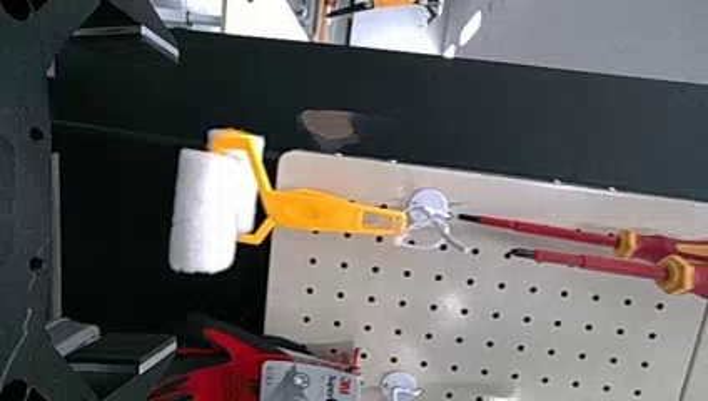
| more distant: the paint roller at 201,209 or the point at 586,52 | point at 586,52 |
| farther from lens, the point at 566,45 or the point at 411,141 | point at 566,45 |
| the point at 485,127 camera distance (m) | 0.48 |
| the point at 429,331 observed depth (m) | 0.47 |
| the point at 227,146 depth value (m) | 0.35 |
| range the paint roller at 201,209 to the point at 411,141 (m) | 0.29 |
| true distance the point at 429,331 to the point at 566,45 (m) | 2.67 |
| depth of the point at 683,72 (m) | 2.32 |
